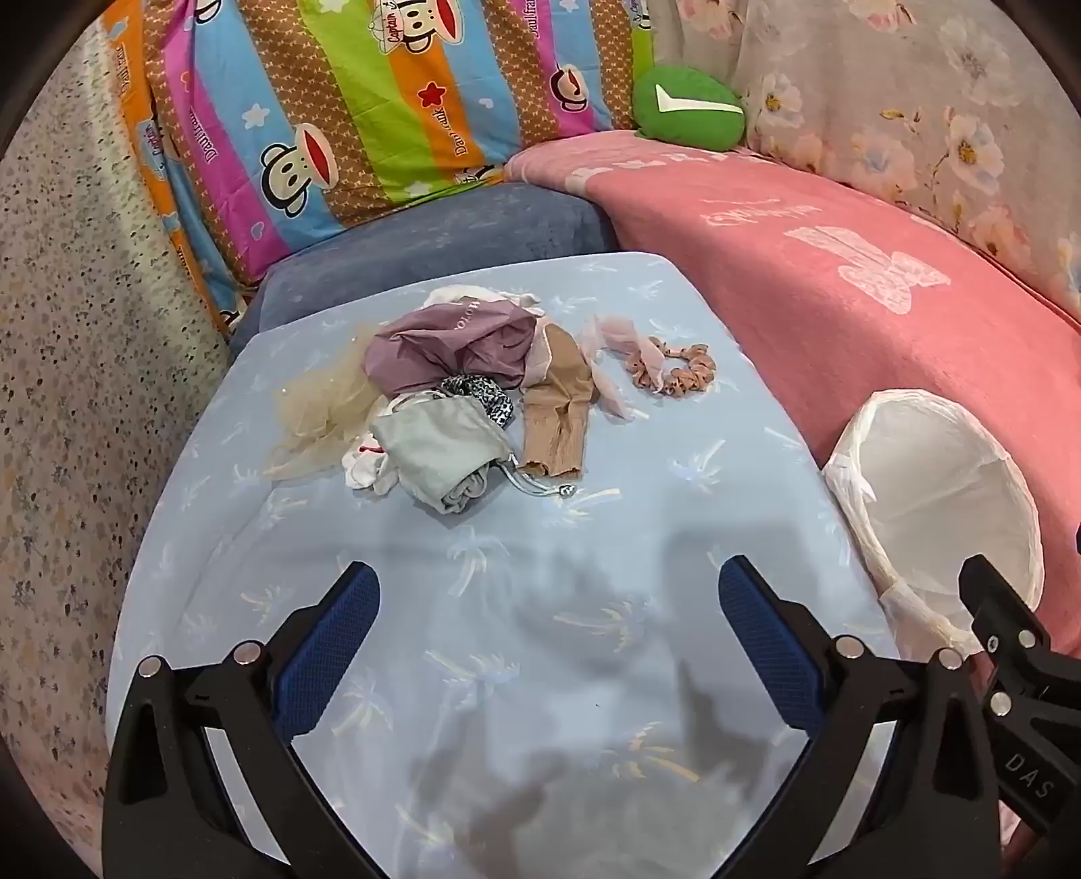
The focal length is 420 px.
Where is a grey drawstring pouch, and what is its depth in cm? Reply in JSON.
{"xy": [440, 447], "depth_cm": 26.2}
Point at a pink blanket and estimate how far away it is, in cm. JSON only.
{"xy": [846, 297], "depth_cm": 36.0}
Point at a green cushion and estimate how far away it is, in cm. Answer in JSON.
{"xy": [666, 92], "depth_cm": 86.6}
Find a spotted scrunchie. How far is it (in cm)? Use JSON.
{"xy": [482, 389], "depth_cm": 34.2}
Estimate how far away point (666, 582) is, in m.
0.23
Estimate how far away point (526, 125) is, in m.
0.87
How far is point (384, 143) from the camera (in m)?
0.72
